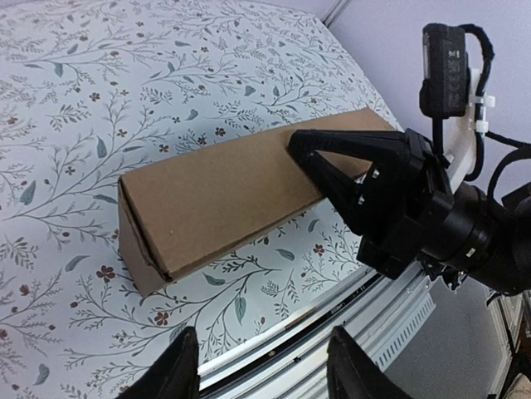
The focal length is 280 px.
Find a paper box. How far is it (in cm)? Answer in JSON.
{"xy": [208, 200], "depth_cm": 15.4}
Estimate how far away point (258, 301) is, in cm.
33.0
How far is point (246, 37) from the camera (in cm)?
56.1
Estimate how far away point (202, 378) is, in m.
0.065
